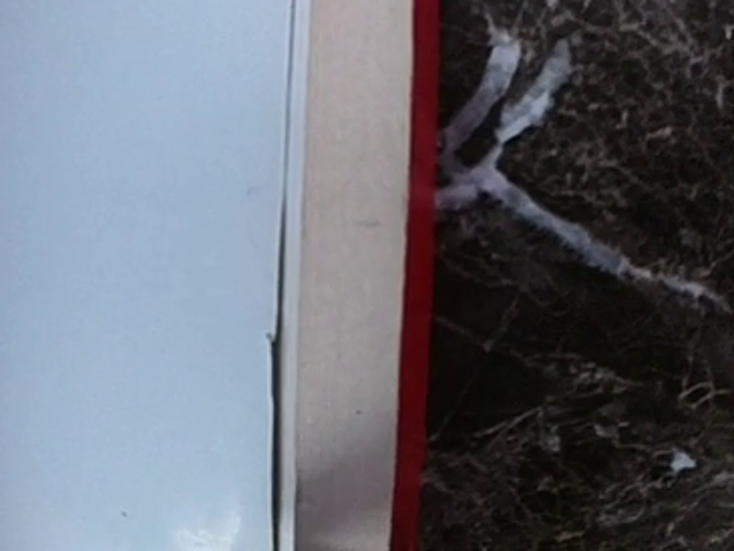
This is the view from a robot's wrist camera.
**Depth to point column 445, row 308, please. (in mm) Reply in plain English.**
The range from the camera to point column 445, row 308 is 112 millimetres.

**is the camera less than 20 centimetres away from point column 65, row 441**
yes

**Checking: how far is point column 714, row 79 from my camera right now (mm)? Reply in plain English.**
Point column 714, row 79 is at a depth of 98 millimetres.

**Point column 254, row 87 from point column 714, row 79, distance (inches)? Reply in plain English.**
The estimated distance from point column 714, row 79 to point column 254, row 87 is 3.1 inches.

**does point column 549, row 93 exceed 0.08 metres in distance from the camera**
yes

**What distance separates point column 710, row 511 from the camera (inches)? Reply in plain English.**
Point column 710, row 511 lies at roughly 4.0 inches from the camera.

